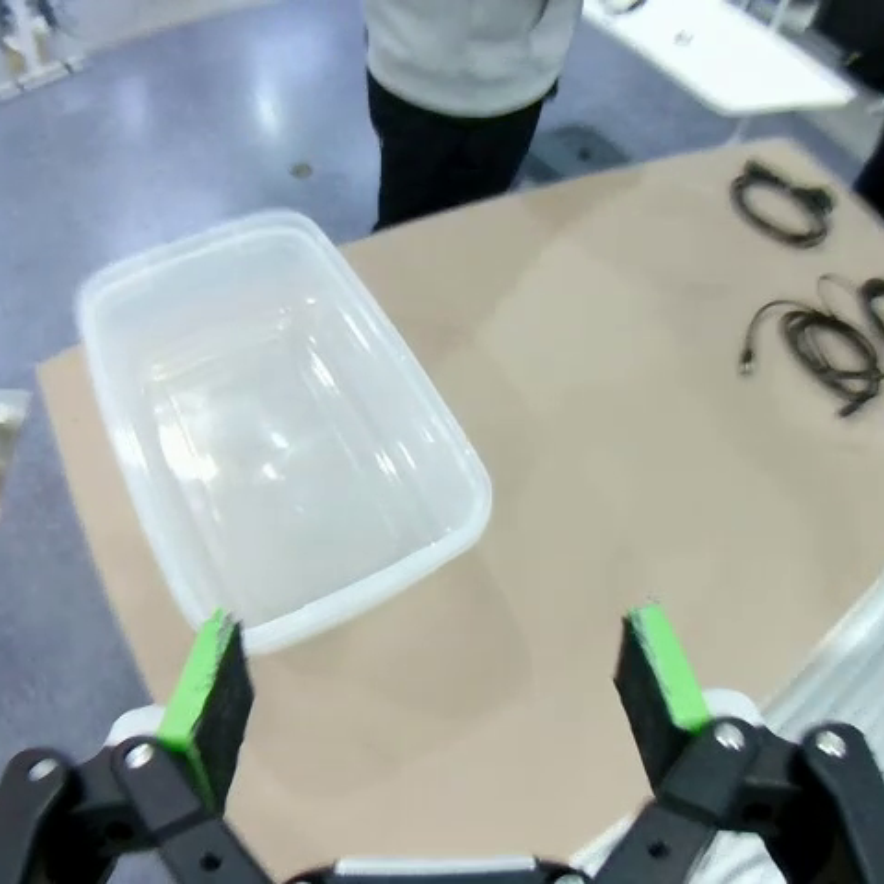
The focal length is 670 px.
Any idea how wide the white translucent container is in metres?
0.211 meters

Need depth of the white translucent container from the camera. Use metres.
0.533 meters

